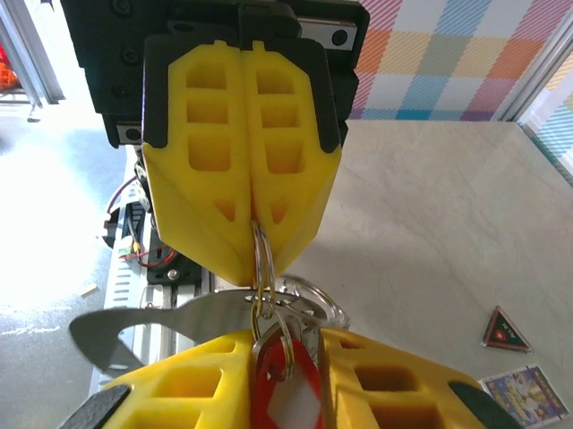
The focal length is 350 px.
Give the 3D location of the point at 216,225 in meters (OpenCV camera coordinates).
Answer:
(-0.015, 0.002, 0.080)

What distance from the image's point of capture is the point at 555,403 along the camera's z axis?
1.347 feet

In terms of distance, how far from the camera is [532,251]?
1.886 ft

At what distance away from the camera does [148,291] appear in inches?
17.75

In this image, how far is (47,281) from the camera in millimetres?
441

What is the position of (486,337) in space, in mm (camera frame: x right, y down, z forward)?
(273, 163, 466)

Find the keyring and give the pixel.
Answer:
[270, 284]

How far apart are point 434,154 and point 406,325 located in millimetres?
386

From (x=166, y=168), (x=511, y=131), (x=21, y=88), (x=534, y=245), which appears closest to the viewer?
(x=166, y=168)

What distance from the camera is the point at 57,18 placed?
0.56 metres

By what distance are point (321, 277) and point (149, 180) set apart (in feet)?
1.42

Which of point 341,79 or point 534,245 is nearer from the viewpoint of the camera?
point 341,79

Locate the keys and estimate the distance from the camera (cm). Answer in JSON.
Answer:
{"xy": [285, 398], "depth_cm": 9.4}

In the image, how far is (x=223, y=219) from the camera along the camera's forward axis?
0.08 meters

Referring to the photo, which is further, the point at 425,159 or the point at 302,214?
the point at 425,159

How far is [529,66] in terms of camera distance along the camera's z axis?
768 millimetres

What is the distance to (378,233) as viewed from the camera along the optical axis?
55.7 cm

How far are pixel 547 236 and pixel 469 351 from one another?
0.970ft
